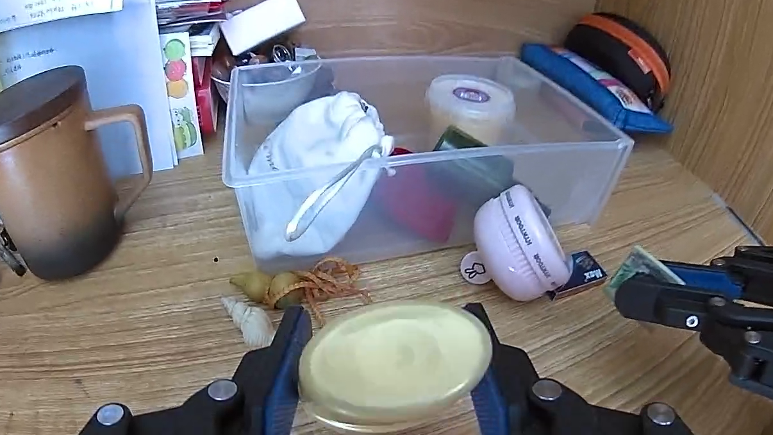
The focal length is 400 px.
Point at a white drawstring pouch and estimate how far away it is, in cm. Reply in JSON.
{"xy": [323, 167], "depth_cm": 17.7}
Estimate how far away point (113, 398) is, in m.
0.145
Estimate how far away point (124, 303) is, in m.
0.189
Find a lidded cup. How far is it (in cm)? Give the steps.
Position in the image: (470, 106)
Edge pixels: (426, 99), (514, 117)
Apparent size = √((514 - 426)² + (117 - 99)²) = 90 px
Real size ≈ 6.5 cm
Depth = focal length × real size / apparent size = 400 × 6.5 / 90 = 28.9 cm
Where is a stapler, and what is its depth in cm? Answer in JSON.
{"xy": [640, 269], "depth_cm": 15.2}
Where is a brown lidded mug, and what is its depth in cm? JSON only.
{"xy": [47, 179], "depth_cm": 15.4}
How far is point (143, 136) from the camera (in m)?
0.194
